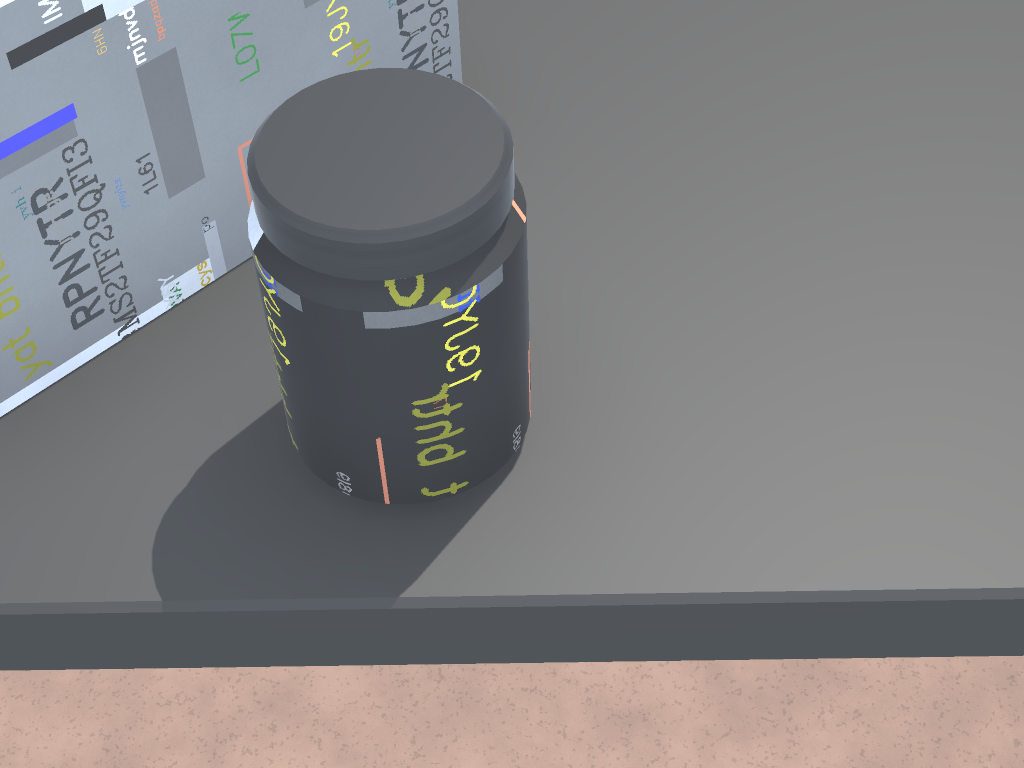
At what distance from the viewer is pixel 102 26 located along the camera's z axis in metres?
0.38

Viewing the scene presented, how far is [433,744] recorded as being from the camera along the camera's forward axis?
113.8cm

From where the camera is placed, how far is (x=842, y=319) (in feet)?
1.44

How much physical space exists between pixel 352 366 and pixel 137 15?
0.347 ft

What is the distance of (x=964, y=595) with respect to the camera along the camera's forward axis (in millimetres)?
378

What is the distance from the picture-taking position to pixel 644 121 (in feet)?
1.63

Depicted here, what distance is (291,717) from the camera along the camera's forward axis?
115.6 cm

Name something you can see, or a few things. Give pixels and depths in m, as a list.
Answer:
- jar [394,281]: 0.339 m

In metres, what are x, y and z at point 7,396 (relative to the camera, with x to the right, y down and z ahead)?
(-0.135, 0.003, 0.418)

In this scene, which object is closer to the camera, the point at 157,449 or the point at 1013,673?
the point at 157,449

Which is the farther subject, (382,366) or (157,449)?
(157,449)

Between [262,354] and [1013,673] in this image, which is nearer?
[262,354]

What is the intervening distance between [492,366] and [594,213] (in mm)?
116

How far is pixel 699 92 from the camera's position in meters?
0.51

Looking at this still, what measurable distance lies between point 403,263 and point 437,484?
7.5 centimetres

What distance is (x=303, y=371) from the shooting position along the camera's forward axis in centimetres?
36.5

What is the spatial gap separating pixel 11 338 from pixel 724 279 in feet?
0.65

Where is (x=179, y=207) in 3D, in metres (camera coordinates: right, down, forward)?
(-0.091, -0.048, 0.427)
